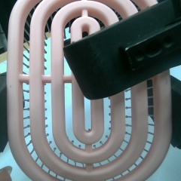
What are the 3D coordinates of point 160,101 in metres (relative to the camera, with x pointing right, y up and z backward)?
(0.031, -0.005, -0.077)

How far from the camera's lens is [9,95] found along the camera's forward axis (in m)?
0.07

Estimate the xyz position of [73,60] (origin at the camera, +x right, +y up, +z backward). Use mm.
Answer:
(-7, 11, -62)

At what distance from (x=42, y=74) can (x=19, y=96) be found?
0.02 meters

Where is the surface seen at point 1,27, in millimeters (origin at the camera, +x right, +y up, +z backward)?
(-910, 642, -1580)

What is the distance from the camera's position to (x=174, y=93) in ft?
0.26

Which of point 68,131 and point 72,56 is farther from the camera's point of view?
point 68,131

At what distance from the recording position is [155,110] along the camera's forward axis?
7.9cm

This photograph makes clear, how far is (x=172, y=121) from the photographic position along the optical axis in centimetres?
8.1

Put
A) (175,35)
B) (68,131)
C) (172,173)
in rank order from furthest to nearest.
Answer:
(68,131) → (172,173) → (175,35)

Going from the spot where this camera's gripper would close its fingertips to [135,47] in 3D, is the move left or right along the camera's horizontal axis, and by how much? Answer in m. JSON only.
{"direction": "right", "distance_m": 0.021}

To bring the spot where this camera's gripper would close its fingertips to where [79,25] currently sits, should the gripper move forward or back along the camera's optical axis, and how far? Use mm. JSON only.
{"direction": "back", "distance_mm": 31}

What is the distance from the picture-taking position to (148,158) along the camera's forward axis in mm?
79

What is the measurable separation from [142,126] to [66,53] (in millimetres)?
46

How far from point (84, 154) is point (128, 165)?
0.02 metres

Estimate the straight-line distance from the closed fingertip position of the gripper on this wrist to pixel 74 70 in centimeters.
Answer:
4.1

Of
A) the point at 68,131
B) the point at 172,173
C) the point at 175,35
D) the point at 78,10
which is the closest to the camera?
the point at 175,35

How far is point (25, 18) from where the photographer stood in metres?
0.08

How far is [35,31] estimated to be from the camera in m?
0.07

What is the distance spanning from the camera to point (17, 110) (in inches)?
2.98

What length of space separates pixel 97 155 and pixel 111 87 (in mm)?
33

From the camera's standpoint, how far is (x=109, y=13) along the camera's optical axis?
0.259ft

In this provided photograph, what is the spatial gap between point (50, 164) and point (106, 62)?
52 mm

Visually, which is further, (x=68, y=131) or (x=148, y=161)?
(x=68, y=131)

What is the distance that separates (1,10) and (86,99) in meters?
1.73

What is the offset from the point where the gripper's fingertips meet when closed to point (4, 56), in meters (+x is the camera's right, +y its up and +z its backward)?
(-0.264, 0.101, -0.383)

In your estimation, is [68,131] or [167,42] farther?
[68,131]
